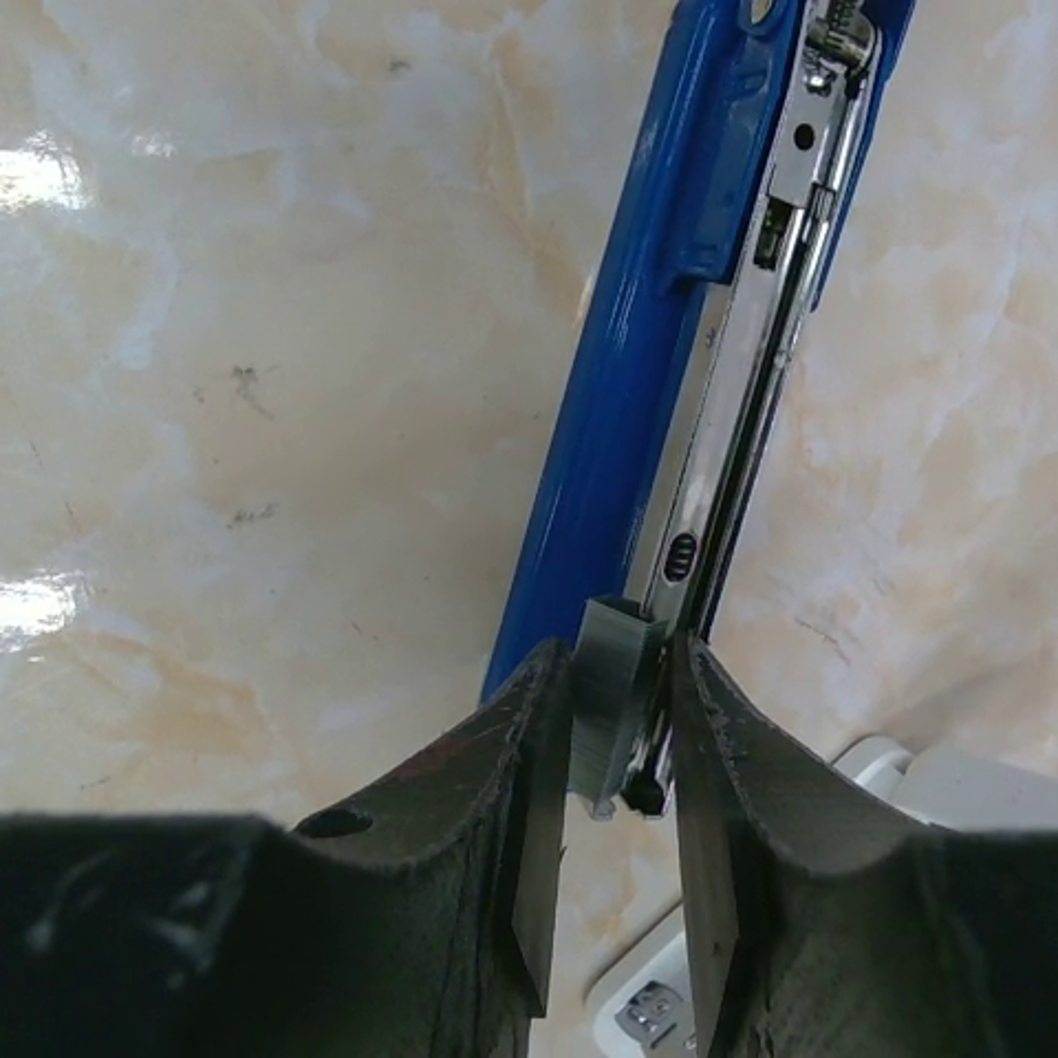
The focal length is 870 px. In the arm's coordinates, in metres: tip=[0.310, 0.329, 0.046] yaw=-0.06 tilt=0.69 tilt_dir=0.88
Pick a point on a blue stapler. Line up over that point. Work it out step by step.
Blue stapler: pixel (768, 87)
Where the gripper would land: (621, 653)
Gap right in the picture ~ 0.026 m
Gap up in the picture ~ 0.090 m
Picture right, in the arm's axes = (cos(yaw), sin(yaw)) = (cos(-0.06), sin(-0.06)) = (0.998, -0.060)
Picture up, in the arm's axes = (-sin(yaw), cos(yaw)) = (0.060, 0.998)
Move = gap right * picture right + gap up * picture up = 0.026 * (0.998, -0.060) + 0.090 * (0.060, 0.998) = (0.031, 0.088) m
New position = tip + move = (0.310, 0.329) + (0.031, 0.088) = (0.341, 0.417) m
Length of the move = sqrt(0.031**2 + 0.088**2) = 0.093 m
Lined up before the move (within 0.02 m)? 0.093 >= 0.02, so no
